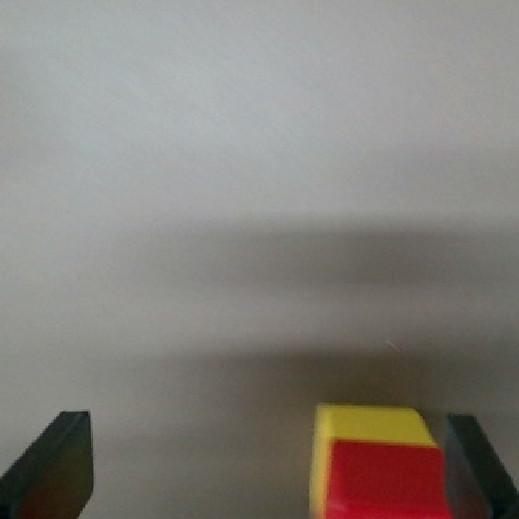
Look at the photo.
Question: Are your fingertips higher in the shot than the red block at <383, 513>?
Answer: Yes.

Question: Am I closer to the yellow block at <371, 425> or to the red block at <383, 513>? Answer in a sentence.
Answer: Go with the red block.

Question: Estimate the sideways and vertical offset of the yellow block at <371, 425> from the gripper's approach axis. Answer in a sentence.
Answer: It's 4.0 cm right and 5.2 cm down in the gripper's frame.

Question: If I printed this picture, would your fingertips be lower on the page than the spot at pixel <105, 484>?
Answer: No.

